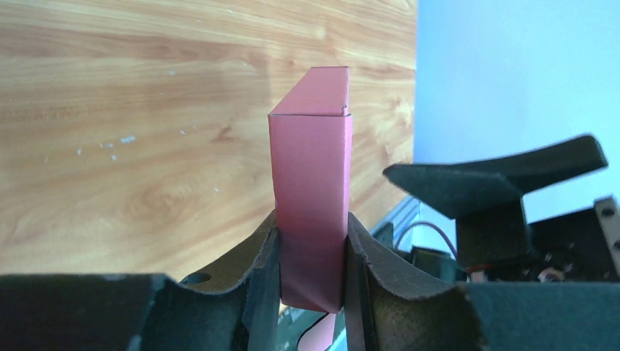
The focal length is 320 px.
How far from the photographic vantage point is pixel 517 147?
0.627m

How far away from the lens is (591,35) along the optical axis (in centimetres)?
52.5

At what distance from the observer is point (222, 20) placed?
0.239 metres

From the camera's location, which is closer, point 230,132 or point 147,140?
point 147,140

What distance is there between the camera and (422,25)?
660 mm

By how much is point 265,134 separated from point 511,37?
1.811ft

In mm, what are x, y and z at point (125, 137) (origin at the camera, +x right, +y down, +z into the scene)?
(-116, -25, 191)

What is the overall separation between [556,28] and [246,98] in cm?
58.8

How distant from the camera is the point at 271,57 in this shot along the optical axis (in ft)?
0.948

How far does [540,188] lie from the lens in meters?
0.192

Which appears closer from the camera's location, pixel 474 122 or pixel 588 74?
pixel 588 74

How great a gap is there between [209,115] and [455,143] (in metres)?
0.595

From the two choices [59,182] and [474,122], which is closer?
[59,182]

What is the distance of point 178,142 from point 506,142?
25.13 inches

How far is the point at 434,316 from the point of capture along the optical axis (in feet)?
0.128

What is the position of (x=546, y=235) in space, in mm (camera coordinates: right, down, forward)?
(145, 36, 197)

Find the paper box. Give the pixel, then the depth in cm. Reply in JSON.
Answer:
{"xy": [310, 160], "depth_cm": 10.0}

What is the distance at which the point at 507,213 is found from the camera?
0.212m
